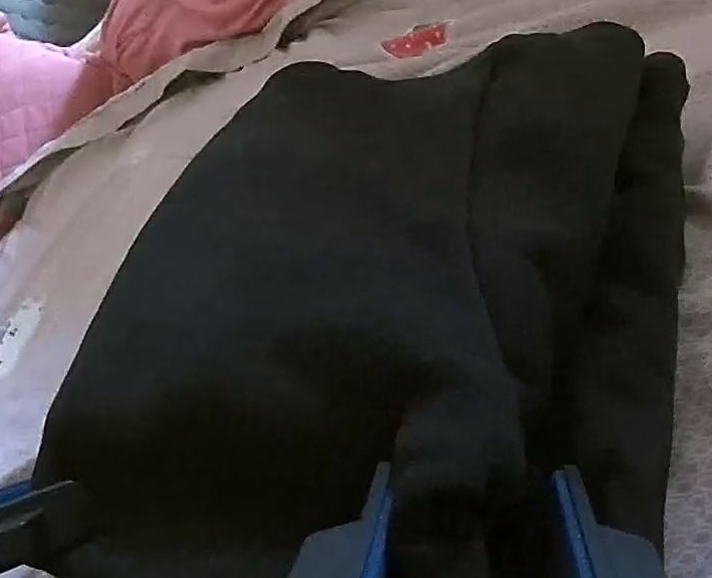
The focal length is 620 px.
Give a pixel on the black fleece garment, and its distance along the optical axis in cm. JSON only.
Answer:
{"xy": [387, 296], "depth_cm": 13.5}

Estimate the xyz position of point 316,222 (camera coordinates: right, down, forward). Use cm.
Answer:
(-1.1, -1.9, 17.3)

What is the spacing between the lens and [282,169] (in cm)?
20.6

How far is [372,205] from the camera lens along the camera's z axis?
16.8cm

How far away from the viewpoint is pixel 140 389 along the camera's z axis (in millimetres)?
162

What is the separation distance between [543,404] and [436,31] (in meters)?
0.315

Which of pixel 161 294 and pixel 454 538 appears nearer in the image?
pixel 454 538

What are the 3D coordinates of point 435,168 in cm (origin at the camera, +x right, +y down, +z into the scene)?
(2.1, -3.4, 16.9)

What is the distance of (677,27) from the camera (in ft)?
0.852

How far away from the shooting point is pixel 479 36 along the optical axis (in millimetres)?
339

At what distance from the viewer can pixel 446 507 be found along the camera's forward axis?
0.101 meters

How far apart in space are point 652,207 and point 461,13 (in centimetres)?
30.5

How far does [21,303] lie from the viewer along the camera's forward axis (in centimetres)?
48.3

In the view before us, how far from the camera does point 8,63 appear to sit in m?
0.834

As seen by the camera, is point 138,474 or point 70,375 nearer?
point 138,474

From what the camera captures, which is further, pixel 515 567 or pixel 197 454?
pixel 197 454

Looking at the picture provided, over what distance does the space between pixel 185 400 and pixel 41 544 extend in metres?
0.075

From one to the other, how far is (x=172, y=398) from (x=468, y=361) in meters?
0.079
